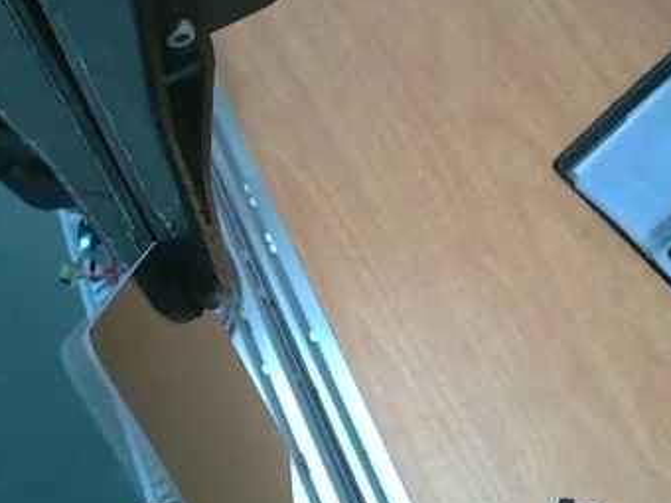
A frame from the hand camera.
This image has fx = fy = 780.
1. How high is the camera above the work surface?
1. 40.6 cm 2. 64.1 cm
1.
